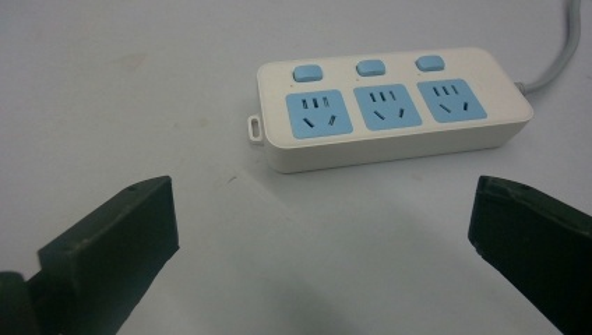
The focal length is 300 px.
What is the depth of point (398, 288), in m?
0.154
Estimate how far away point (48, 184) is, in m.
0.177
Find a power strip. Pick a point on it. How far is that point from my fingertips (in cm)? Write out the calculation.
Where the fingertips would meet: at (319, 190), depth ≈ 11.2 cm
Power strip: at (390, 105), depth ≈ 18.1 cm
Forward = object depth - fingertip depth = 18.1 - 11.2 = 6.9 cm
Right of the fingertips ≈ 4.8 cm
Down from the fingertips ≈ -4.6 cm
Distance = √(forward² + right² + down²) = √(6.9² + 4.8² + (-4.6)²) = 9.6 cm
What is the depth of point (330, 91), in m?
0.185
